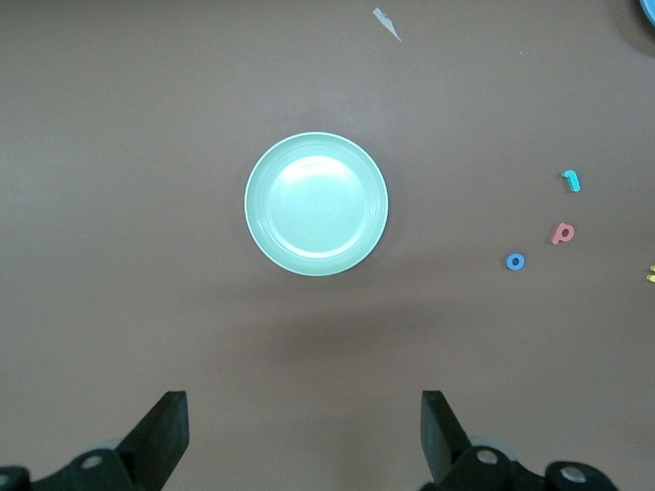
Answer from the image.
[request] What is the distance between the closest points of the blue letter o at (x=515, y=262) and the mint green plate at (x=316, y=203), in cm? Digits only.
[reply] 18.6
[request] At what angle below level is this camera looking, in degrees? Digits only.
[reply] 82
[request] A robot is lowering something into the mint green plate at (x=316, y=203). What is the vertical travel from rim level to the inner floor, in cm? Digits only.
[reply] 1.7
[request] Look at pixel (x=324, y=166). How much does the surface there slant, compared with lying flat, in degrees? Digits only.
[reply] 3
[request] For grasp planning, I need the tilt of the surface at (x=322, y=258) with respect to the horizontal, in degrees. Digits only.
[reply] 25
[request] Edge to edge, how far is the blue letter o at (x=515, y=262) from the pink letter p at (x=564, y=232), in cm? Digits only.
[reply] 4.4
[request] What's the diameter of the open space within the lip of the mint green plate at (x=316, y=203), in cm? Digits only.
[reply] 18.4
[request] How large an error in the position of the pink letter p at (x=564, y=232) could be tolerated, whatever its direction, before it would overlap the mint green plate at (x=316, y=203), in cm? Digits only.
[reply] 24.1
